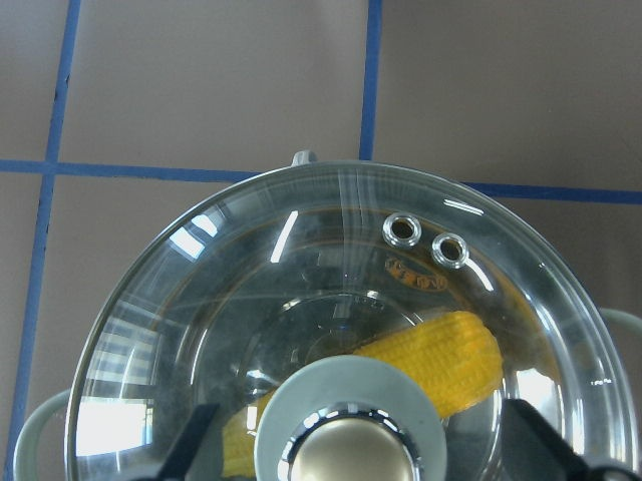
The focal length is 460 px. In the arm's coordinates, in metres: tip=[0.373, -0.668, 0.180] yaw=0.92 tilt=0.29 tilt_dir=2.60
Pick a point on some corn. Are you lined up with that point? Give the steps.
Corn: pixel (441, 356)
Where the gripper would land: (358, 411)
Error right in the picture ≈ 0.047 m
Error up in the picture ≈ 0.013 m
Picture right, in the arm's axes = (cos(yaw), sin(yaw)) = (cos(0.92), sin(0.92)) = (0.606, 0.796)
Picture up, in the arm's axes = (-sin(yaw), cos(yaw)) = (-0.796, 0.606)
Move = error right × picture right + error up × picture up = 0.047 × (0.606, 0.796) + 0.013 × (-0.796, 0.606) = (0.018, 0.045) m
Target = tip + move = (0.373, -0.668) + (0.018, 0.045) = (0.391, -0.623) m
Length of the move = √(0.018² + 0.045²) = 0.048 m
Lined up (within 0.02 m)? 0.048 ≥ 0.02, so no
